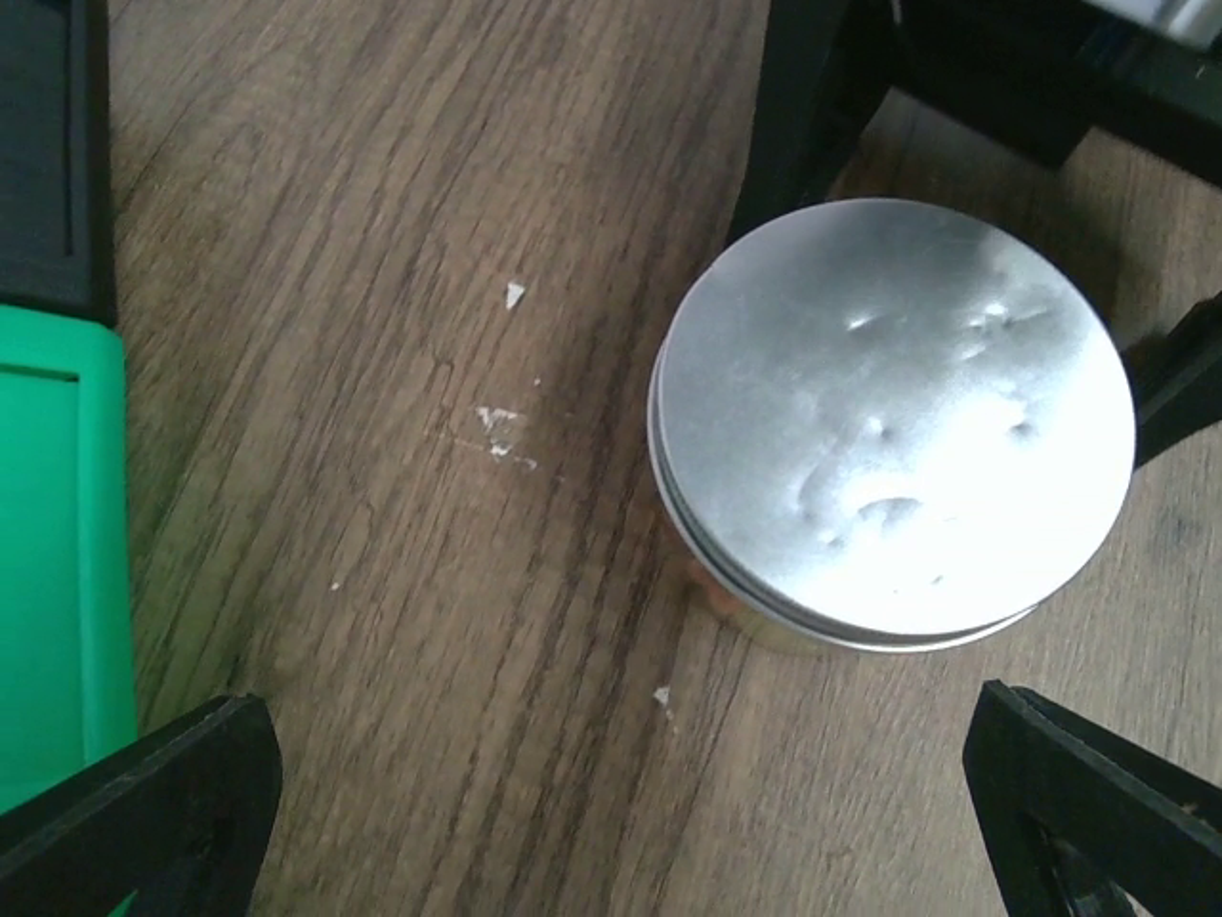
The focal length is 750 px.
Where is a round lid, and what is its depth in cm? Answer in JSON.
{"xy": [892, 405], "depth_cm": 12.8}
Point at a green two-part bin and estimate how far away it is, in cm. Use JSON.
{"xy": [65, 621], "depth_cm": 15.6}
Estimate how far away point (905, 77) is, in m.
0.198
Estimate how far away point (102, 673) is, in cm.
15.6
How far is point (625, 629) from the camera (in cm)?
18.6
